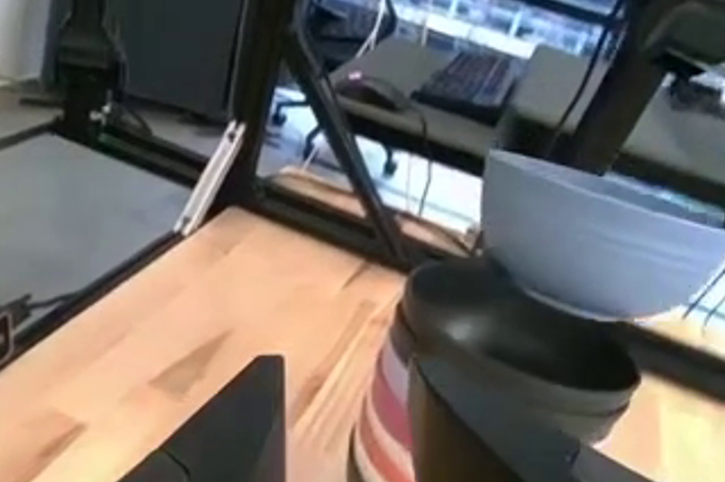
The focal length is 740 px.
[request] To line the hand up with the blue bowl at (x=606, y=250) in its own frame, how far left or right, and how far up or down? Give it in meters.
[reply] right: 0.159 and down: 0.077
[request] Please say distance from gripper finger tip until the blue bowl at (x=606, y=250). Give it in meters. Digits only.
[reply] 0.324
